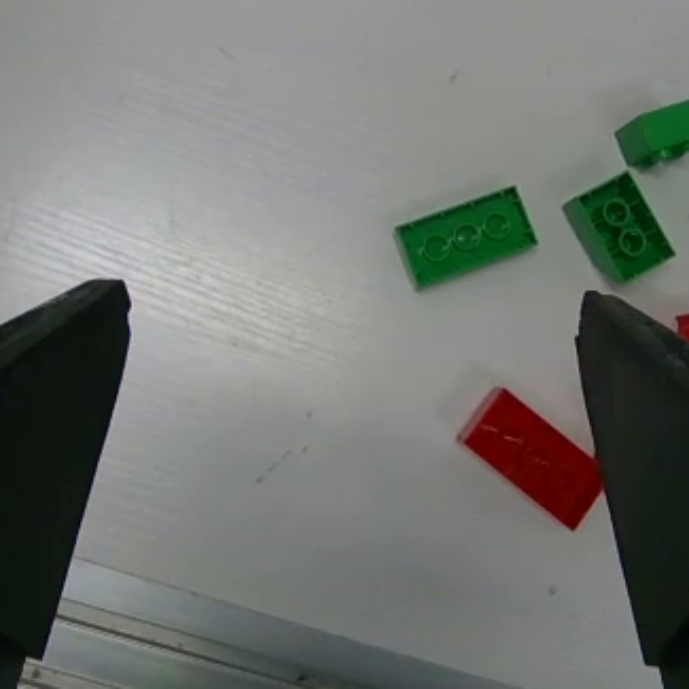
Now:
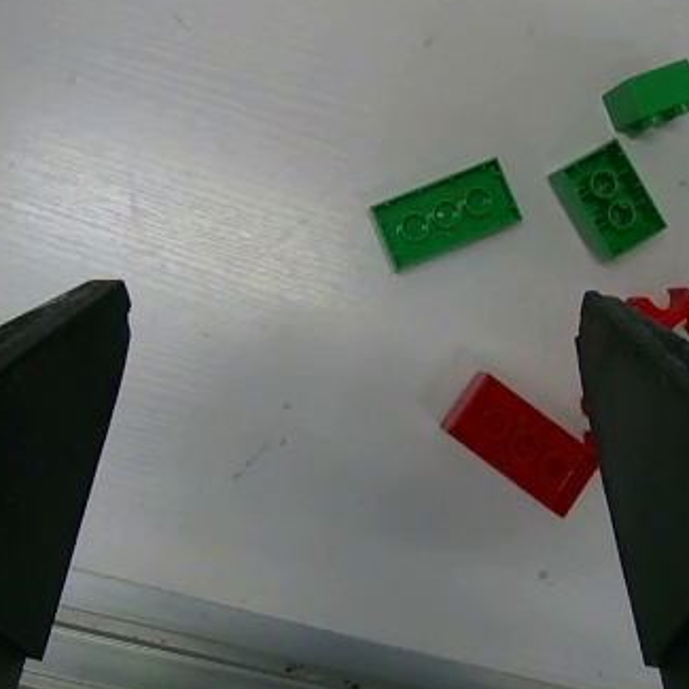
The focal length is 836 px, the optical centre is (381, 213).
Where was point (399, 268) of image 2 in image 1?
[420, 286]
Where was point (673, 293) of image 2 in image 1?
[680, 320]
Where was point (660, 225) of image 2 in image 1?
[669, 253]
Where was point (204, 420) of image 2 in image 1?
[230, 426]
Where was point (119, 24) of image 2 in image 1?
[166, 51]
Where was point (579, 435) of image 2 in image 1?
[590, 451]
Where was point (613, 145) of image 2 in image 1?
[625, 177]
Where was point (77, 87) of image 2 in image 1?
[124, 108]
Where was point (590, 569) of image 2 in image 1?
[599, 586]
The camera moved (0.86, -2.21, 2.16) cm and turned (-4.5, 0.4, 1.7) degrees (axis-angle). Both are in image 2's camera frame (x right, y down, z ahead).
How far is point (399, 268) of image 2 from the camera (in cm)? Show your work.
Same point in image 1: (420, 286)
Lens distortion: small
Without the rotation = (420, 286) rotated by (4.5, -0.4, -1.7) degrees = (415, 219)
Disparity in y = 219 - 268 = -49 px
Pixels from centre = 219 - 213 = 6 px
Depth = (focal length * move down - pixels from centre * move ahead) / disparity = (836 * (-2.21) - 6 * 2.16) / (-49) = (-1847.56 - 12.96) / (-49) = -1860.52 / (-49) = 38.0 cm
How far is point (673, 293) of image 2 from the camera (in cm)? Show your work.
Same point in image 1: (680, 320)
Lens distortion: small
Without the rotation = (680, 320) rotated by (4.5, -0.4, -1.7) degrees = (674, 245)
Disparity in y = 245 - 293 = -48 px
Pixels from centre = 245 - 213 = 32 px
Depth = (focal length * move down - pixels from centre * move ahead) / disparity = (836 * (-2.21) - 32 * 2.16) / (-48) = (-1847.56 - 69.12) / (-48) = -1916.68 / (-48) = 39.9 cm
